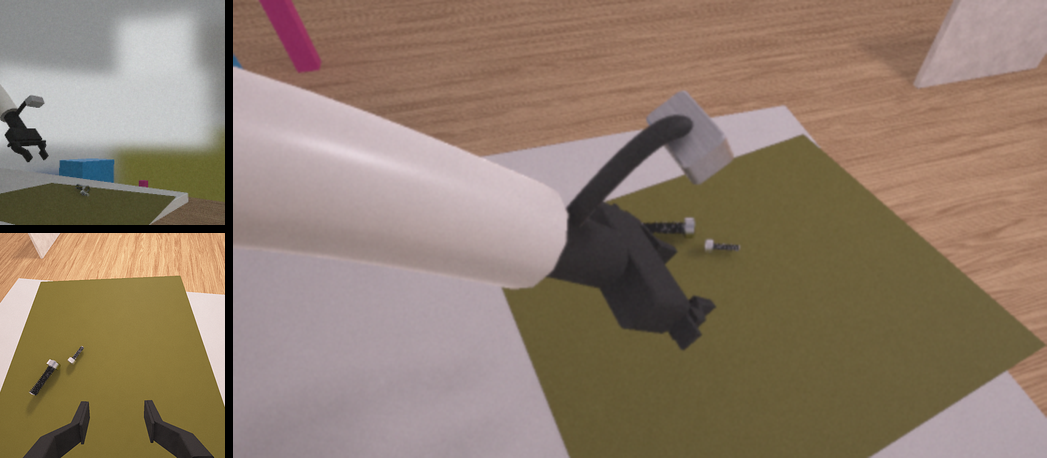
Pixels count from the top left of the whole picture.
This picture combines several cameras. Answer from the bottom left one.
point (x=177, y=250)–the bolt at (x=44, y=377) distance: 2470 millimetres
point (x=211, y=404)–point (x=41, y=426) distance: 282 millimetres
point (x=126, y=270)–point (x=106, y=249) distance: 594 millimetres
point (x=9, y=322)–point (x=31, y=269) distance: 2125 millimetres
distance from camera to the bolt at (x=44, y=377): 262 millimetres
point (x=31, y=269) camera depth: 2025 millimetres
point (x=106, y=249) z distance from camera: 2153 millimetres
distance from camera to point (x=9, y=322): 354 millimetres
